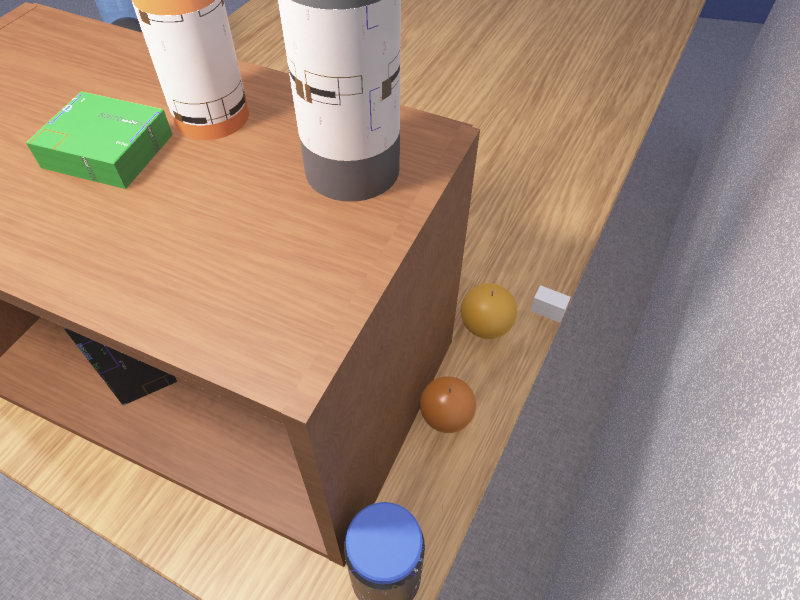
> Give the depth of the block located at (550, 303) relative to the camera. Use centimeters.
approx. 78.9 centimetres
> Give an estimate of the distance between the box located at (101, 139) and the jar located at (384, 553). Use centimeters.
approx. 40.0 centimetres
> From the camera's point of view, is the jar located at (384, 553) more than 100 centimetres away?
nope
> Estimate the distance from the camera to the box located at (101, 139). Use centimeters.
approx. 47.0 centimetres
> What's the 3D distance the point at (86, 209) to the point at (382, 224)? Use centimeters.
approx. 22.4 centimetres
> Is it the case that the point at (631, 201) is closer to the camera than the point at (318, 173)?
nope
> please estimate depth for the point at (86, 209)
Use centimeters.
approx. 46.2 centimetres
